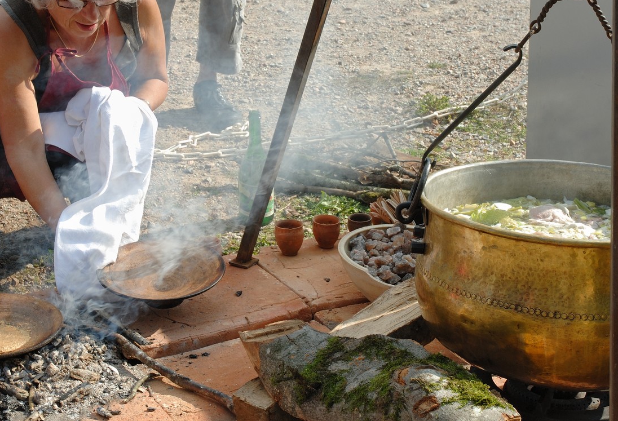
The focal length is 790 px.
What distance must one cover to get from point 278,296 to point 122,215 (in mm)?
712

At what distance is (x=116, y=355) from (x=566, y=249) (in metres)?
1.63

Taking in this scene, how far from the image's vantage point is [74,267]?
2.96m

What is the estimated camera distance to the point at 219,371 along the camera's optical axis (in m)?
2.78

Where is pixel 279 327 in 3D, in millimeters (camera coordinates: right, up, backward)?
(-89, -357, -2423)

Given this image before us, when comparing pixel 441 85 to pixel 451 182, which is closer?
pixel 451 182

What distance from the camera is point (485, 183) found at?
2559mm

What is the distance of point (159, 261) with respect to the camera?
3181 millimetres

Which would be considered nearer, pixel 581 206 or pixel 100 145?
pixel 581 206

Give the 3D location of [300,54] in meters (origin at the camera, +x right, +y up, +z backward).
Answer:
(-0.03, 0.59, -2.97)

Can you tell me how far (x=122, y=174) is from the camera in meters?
3.22

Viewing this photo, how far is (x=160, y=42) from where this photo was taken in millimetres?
3646

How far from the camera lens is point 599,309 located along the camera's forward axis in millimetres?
1907

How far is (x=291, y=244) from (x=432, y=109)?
259cm

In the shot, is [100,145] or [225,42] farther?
[225,42]

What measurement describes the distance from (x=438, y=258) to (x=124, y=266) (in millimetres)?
1448

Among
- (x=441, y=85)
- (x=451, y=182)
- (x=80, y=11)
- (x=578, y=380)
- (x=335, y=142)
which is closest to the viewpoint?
(x=578, y=380)

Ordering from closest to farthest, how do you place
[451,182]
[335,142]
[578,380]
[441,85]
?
[578,380], [451,182], [335,142], [441,85]

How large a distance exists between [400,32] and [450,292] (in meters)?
5.96

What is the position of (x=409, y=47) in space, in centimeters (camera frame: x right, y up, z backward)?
(93, 152, -733)

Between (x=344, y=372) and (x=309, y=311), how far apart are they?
3.46 ft

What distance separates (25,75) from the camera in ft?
10.1

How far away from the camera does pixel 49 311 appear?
280cm
